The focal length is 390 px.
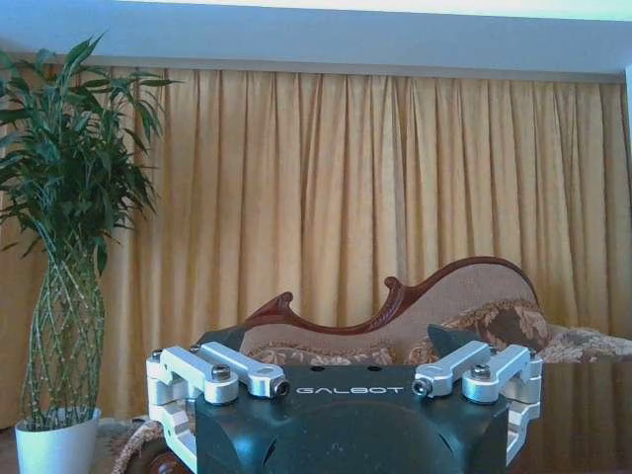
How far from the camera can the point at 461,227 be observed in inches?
106.74

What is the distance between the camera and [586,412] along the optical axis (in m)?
0.588

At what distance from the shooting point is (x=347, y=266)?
261.7 centimetres

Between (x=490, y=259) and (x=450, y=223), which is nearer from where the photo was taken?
(x=490, y=259)

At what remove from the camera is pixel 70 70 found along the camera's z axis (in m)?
1.755

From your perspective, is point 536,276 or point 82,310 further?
point 536,276

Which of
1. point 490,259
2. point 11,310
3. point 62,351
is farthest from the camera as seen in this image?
point 11,310

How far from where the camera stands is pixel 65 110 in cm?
202.1

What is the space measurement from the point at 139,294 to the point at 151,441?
1.649m

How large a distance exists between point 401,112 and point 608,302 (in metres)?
1.983

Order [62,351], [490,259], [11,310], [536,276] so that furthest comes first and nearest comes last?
[536,276] → [11,310] → [490,259] → [62,351]

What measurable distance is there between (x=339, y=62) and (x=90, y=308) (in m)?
1.968

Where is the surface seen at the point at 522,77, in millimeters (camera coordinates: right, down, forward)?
(1464, -1174, 2761)

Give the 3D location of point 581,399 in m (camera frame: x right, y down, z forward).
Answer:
(0.436, 0.261, 0.639)

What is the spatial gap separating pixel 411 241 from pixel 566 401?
2072mm

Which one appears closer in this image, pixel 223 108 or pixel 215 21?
pixel 215 21

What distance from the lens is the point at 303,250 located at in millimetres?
2576

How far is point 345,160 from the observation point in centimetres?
264.9

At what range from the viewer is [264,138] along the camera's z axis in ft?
8.625

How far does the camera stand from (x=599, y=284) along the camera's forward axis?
8.985 ft

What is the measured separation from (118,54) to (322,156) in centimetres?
139.5

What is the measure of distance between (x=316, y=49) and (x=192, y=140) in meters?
0.989

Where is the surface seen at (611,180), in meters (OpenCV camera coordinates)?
(2.120, -0.445, 2.786)
